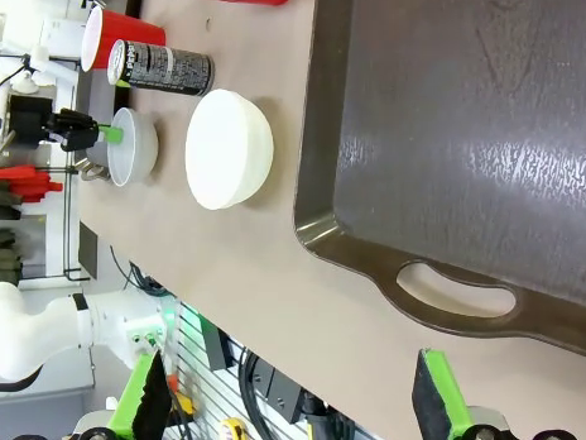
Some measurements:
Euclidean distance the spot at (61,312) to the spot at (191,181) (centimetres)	58
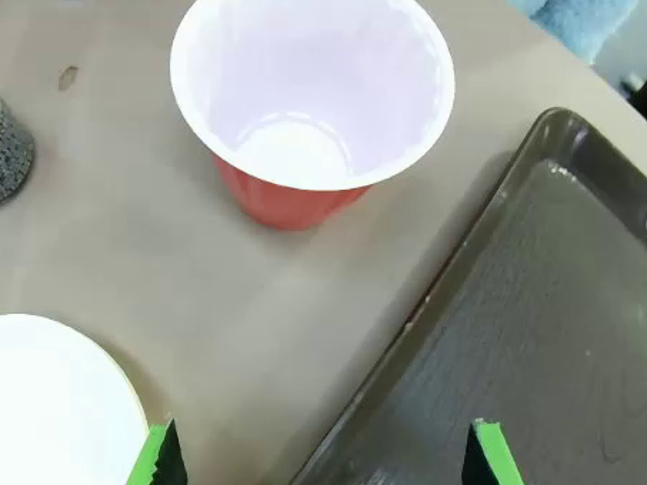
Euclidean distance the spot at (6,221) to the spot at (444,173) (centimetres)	24
